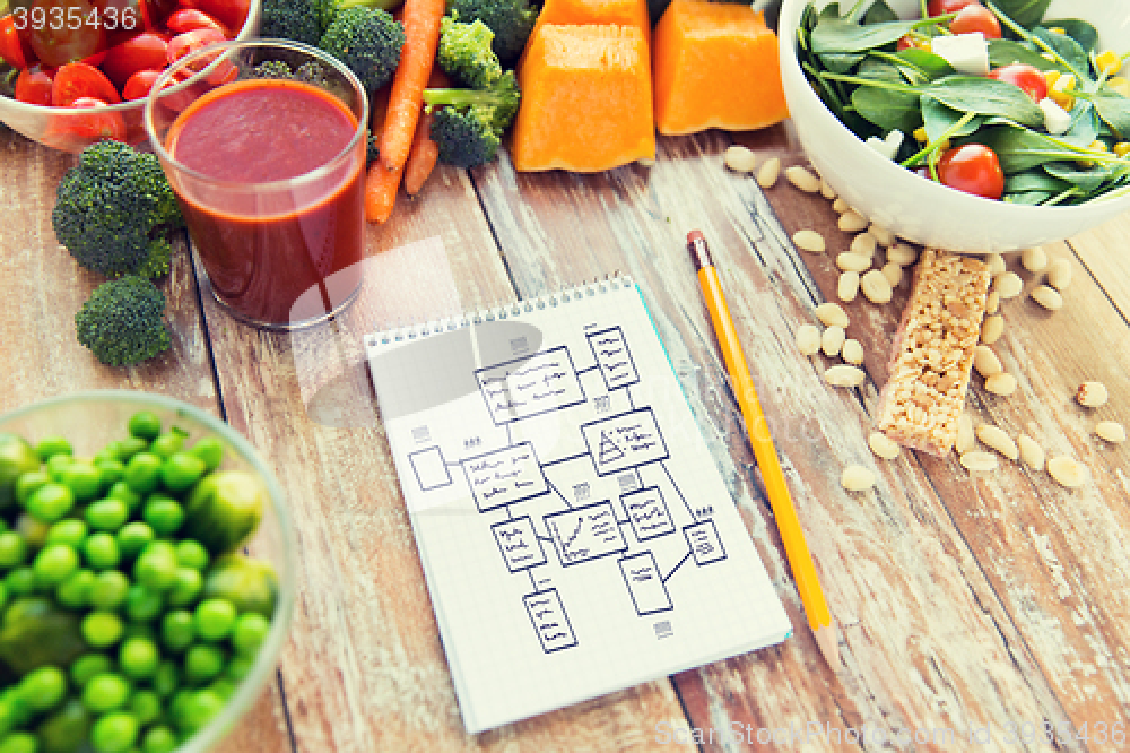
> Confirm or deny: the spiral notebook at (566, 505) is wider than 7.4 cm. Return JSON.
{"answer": true}
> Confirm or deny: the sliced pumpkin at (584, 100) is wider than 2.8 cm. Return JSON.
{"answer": true}
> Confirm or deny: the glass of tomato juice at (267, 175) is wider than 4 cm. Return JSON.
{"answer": true}
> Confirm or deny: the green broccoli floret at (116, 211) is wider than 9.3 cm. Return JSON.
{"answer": false}
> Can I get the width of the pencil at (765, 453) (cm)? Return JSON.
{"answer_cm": 0.7}
